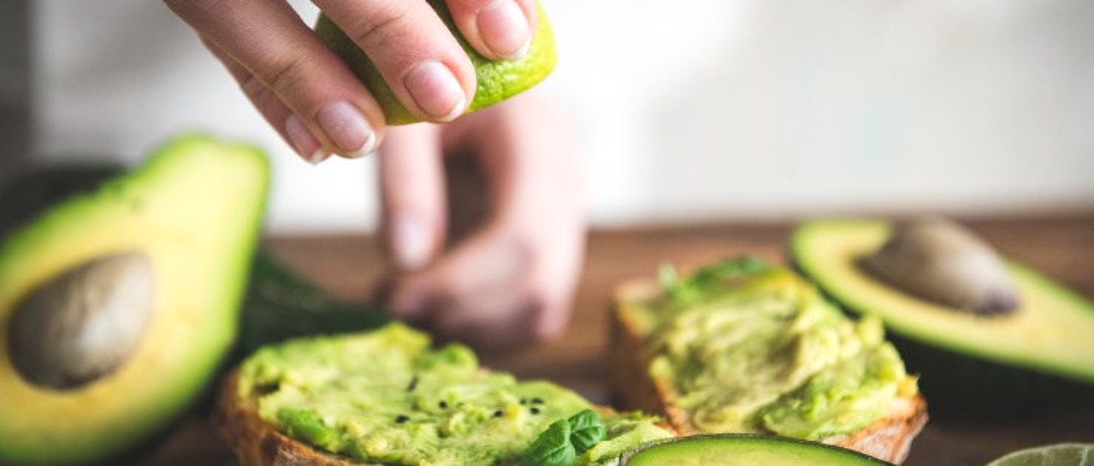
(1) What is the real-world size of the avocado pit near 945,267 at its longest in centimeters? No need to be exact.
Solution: Roughly 4 cm.
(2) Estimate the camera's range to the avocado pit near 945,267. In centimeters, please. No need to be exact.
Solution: Roughly 42 cm.
